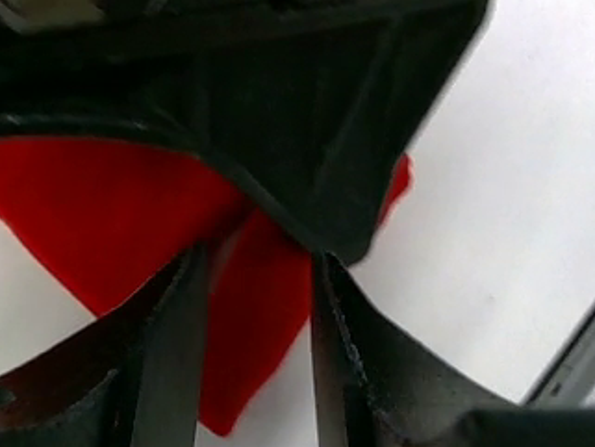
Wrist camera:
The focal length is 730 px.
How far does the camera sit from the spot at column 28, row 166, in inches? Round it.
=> approximately 7 inches
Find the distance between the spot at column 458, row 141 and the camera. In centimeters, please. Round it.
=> approximately 22 centimeters
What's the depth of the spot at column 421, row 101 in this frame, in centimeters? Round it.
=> approximately 15 centimeters
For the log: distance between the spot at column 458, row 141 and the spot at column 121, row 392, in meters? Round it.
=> approximately 0.17 meters
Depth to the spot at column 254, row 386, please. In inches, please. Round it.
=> approximately 7 inches
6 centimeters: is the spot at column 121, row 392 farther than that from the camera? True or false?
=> true
